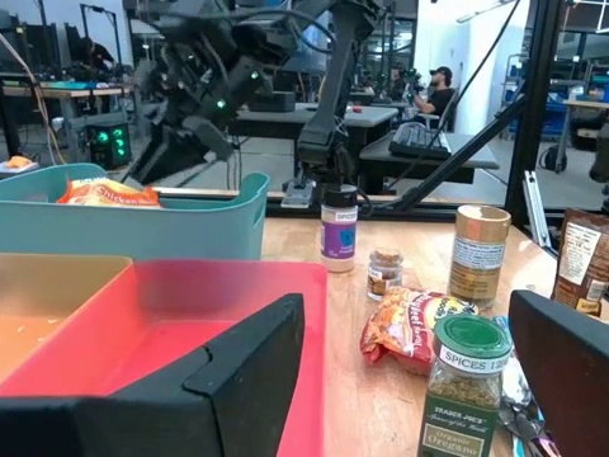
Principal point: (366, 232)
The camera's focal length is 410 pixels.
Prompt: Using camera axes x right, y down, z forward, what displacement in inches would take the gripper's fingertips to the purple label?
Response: (-2.0, -0.7, 16.6)

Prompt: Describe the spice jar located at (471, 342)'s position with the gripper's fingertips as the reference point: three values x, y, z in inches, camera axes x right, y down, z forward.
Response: (1.8, 1.6, 4.4)

